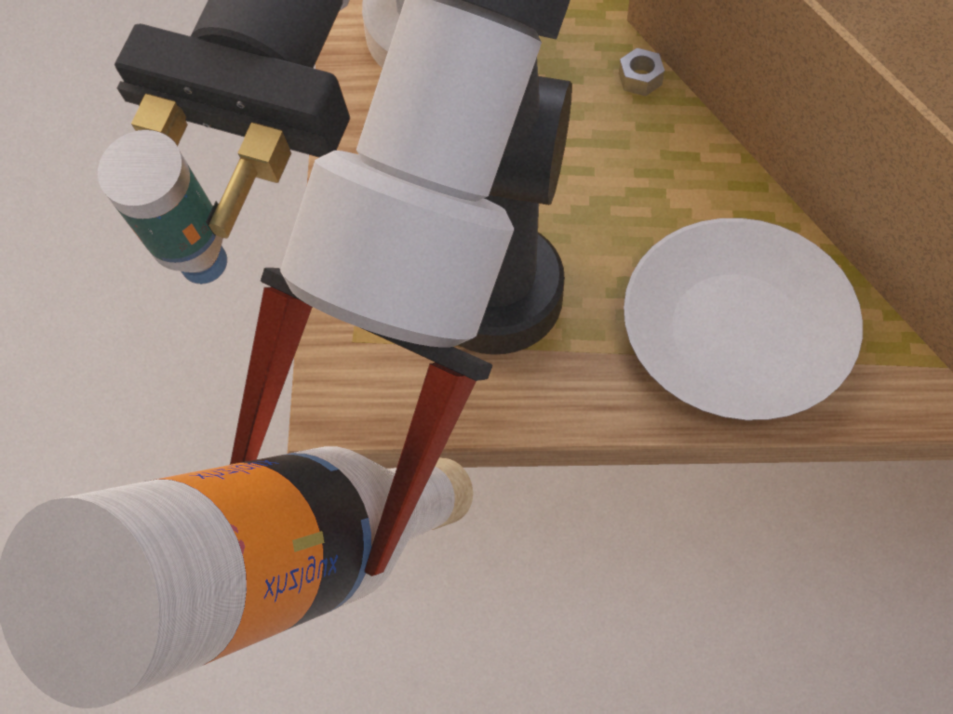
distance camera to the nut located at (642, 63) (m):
1.01
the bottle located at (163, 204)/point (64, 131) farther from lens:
point (64, 131)
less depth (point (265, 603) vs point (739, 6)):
point (265, 603)
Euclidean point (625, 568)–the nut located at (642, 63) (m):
0.89
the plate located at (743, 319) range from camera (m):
0.89
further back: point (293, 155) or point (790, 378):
point (293, 155)
